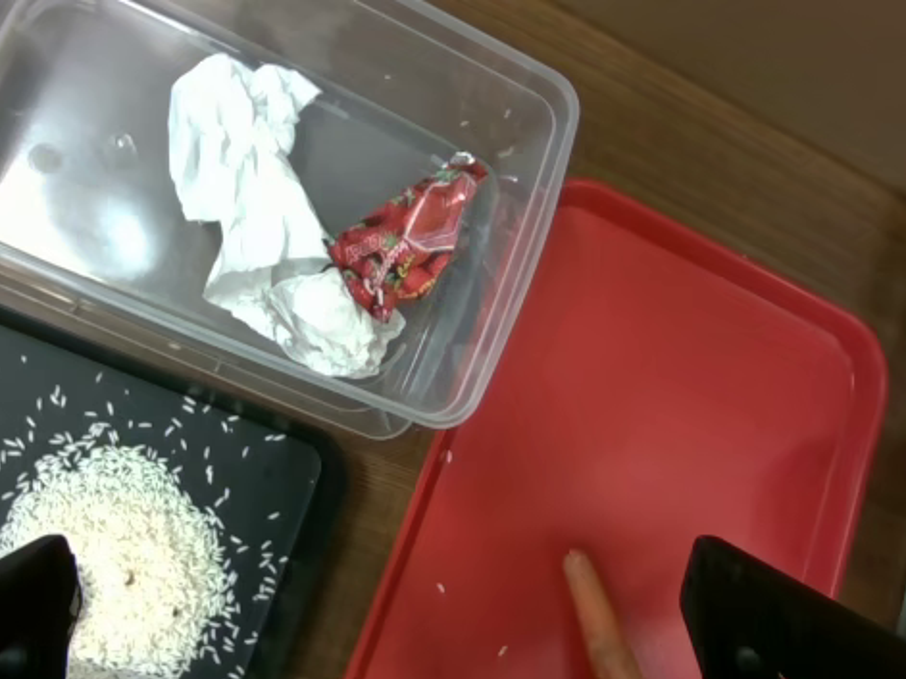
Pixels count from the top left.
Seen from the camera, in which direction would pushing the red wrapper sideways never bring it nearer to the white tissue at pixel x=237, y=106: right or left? right
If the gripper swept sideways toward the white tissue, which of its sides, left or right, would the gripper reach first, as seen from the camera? right
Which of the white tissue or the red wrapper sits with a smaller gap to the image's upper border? the white tissue
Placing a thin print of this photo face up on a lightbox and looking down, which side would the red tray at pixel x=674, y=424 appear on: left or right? right
